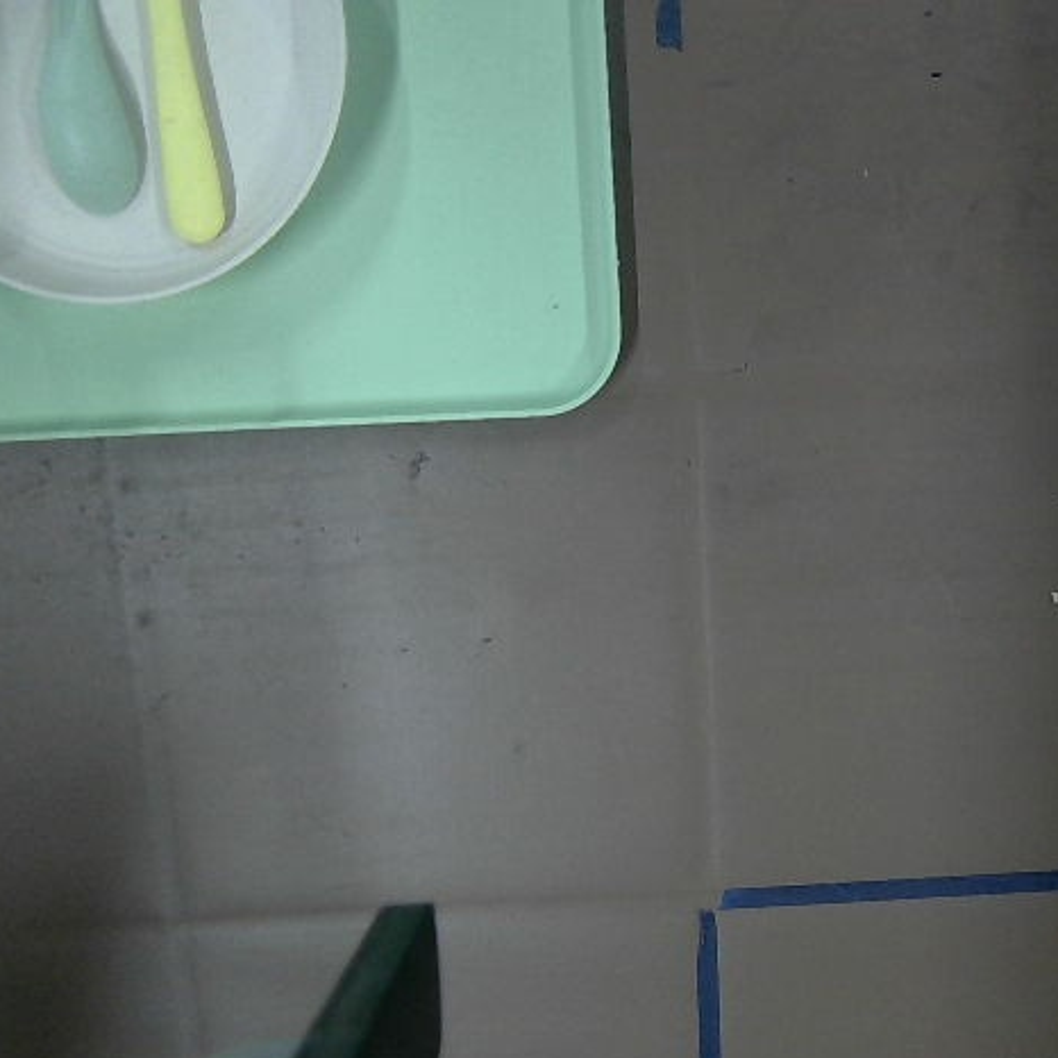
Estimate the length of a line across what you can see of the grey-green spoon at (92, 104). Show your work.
Actual span ≈ 3.9 cm
Edge pixels: (38, 115), (135, 97)
Span in the image = √((135 - 38)² + (115 - 97)²) = 99 px
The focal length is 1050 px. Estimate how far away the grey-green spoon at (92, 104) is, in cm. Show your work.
Depth = focal length × actual span / span in the image = 1050 × 3.9 / 99 = 41.4 cm
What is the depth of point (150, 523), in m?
0.451
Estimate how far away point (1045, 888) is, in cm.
49.4
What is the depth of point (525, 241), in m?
0.435
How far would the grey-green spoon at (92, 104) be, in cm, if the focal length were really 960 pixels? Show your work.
Depth = focal length × actual span / span in the image = 960 × 3.9 / 99 = 37.8 cm
